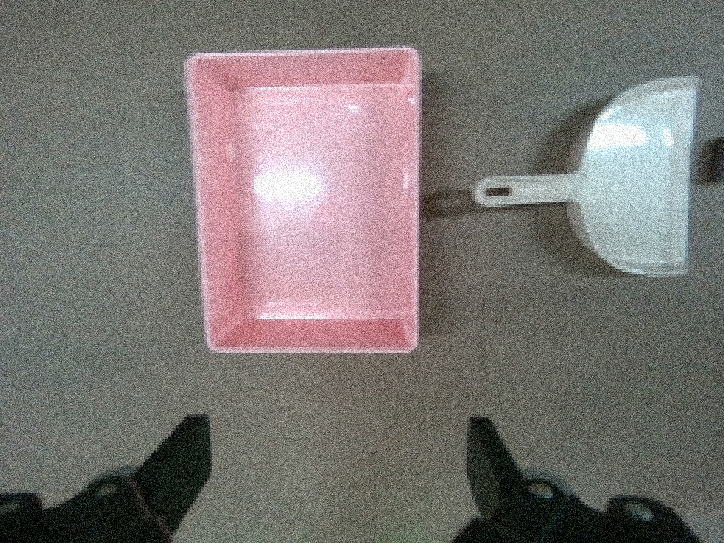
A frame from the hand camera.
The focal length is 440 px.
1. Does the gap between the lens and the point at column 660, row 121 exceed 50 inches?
no
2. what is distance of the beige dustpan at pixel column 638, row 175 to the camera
21.5 inches
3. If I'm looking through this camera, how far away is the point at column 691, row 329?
22.8 inches
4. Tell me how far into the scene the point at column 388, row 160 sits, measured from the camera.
22.0 inches
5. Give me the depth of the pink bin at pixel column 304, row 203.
22.5 inches
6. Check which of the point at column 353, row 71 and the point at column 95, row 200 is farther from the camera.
the point at column 95, row 200
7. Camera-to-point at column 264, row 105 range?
21.8 inches
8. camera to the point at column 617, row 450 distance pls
24.1 inches
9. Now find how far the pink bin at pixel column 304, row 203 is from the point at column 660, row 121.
17.8 inches
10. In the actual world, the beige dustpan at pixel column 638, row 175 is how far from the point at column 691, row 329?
8.7 inches
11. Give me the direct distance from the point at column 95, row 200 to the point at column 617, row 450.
31.3 inches
